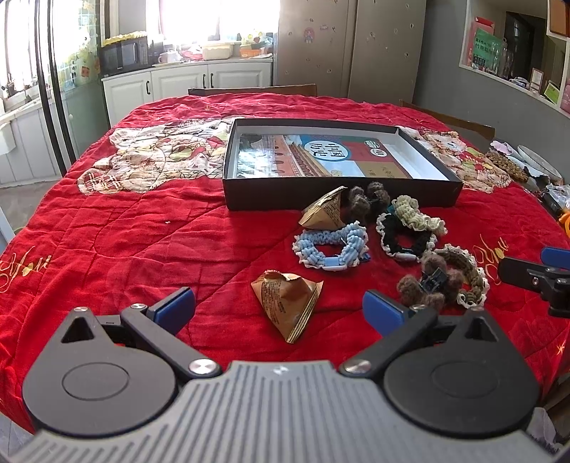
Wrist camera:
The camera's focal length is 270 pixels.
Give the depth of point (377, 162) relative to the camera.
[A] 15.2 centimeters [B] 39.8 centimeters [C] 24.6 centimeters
[B]
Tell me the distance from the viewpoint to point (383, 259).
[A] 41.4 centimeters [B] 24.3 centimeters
[B]
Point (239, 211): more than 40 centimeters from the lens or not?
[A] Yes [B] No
[B]
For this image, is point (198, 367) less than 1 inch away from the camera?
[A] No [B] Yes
[A]
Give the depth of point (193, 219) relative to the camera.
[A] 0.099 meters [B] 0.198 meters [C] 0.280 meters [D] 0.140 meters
[C]
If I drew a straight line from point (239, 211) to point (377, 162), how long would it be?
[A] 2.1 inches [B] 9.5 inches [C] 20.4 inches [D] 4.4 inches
[B]
